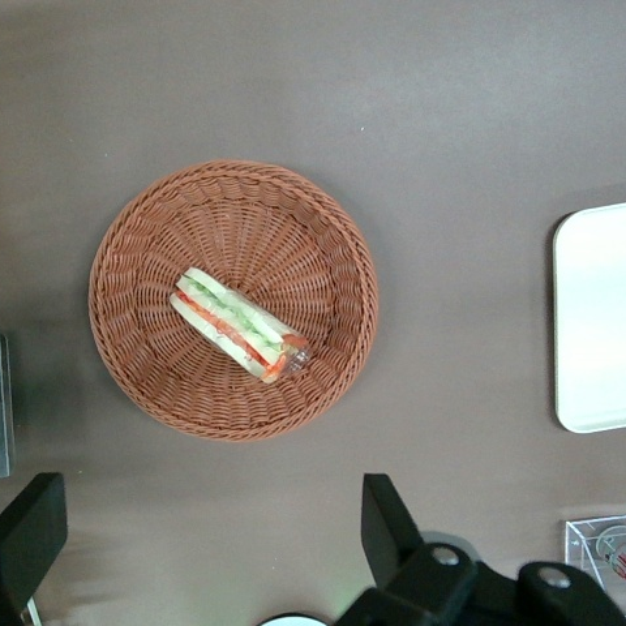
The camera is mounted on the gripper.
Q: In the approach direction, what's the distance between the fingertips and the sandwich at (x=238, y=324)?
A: Approx. 319 mm.
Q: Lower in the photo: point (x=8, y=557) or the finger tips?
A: In the photo, point (x=8, y=557) appears lower than the finger tips.
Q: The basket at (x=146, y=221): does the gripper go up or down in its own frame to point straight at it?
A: Shift up.
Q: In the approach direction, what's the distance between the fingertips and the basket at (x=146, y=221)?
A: Approx. 371 mm.
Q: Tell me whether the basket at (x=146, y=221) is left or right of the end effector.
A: That's left.
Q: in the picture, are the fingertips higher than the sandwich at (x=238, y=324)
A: No.
